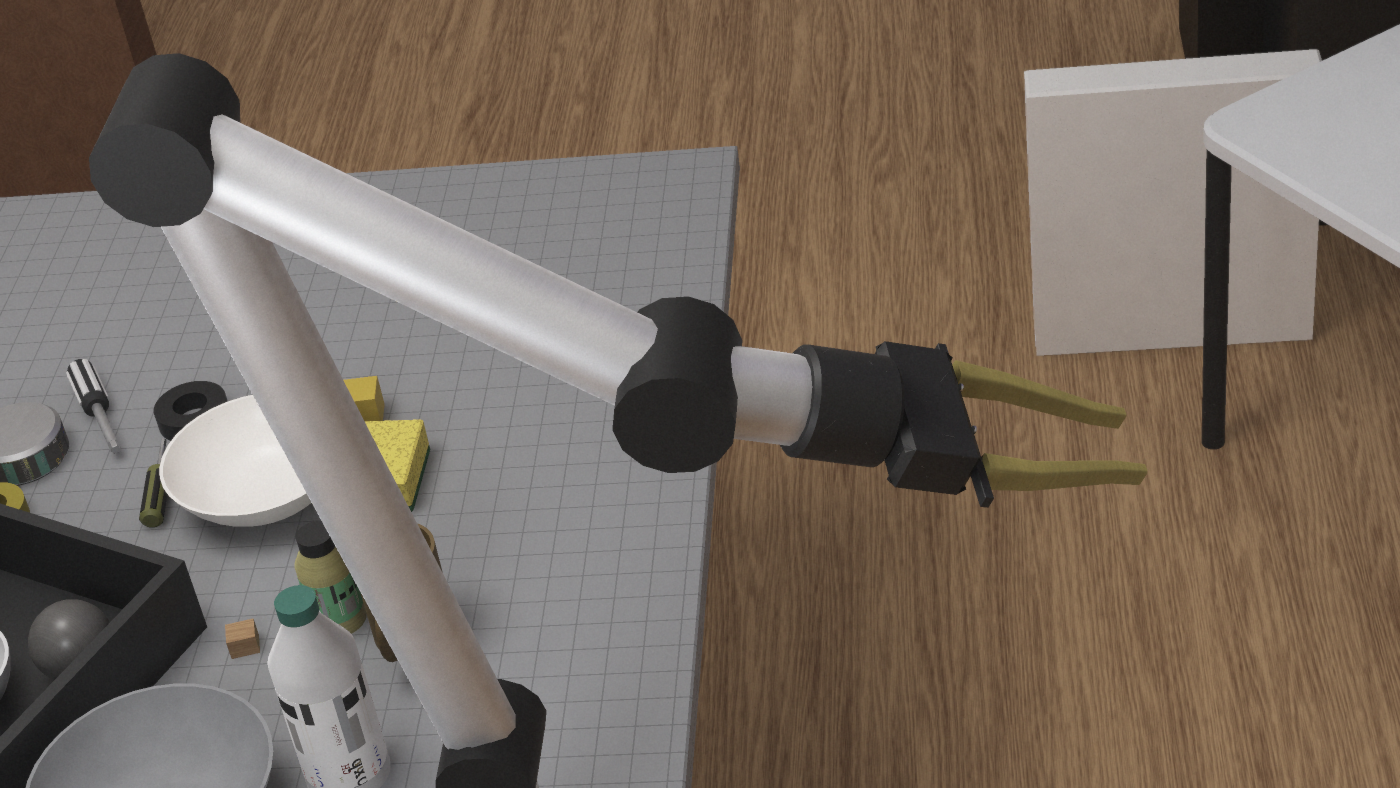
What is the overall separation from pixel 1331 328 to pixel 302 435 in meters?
1.937

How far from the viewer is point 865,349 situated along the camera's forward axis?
122.73 inches

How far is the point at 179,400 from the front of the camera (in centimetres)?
216.4

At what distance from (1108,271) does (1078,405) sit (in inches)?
62.59

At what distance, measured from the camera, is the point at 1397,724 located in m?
2.502

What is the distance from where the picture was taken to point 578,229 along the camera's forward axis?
2.333 m

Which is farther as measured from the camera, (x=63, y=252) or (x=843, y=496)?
(x=843, y=496)

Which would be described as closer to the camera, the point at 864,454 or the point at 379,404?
the point at 864,454

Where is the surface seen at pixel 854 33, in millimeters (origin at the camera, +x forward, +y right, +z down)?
(3762, 247, -576)

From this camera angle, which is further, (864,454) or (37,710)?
(37,710)

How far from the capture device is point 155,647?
1.886 metres

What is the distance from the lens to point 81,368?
220.6 cm

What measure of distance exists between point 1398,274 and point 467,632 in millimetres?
1922

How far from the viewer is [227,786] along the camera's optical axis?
178.9 centimetres

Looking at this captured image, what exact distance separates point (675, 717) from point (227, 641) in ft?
1.243

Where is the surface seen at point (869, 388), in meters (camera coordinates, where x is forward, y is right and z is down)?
(1.321, 0.095, -0.003)

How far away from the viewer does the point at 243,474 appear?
208.7cm
